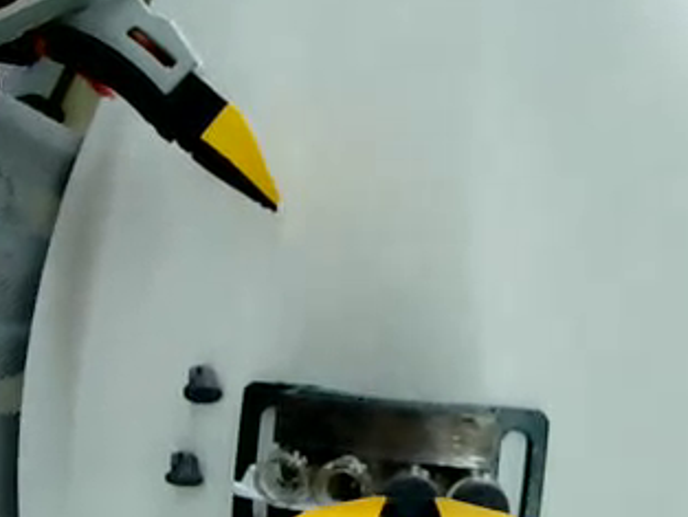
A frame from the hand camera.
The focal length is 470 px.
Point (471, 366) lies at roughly 190 mm from the camera.
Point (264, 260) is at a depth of 223 mm.
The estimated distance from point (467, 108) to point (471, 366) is 131 mm.
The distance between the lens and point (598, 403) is 174 mm.
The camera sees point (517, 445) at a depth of 175 mm.
